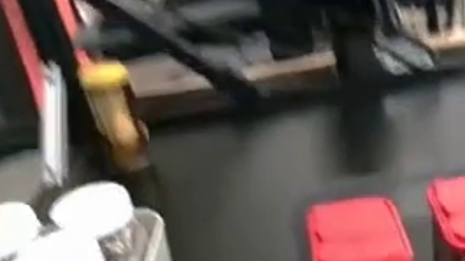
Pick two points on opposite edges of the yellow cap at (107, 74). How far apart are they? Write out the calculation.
Physical size: about 5.3 cm
Edge pixels: (79, 77), (126, 73)
Size in the image = sqrt((126 - 79)^2 + (77 - 73)^2) = 47 px
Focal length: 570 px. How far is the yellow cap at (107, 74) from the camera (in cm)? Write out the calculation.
Depth = focal length * physical size / size in the image = 570 * 5.3 / 47 = 64.3 cm
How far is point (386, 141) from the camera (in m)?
0.600
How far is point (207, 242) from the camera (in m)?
0.500
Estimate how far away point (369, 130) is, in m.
0.634
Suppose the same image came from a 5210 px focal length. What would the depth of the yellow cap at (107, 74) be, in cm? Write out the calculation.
Depth = focal length * physical size / size in the image = 5210 * 5.3 / 47 = 587.5 cm
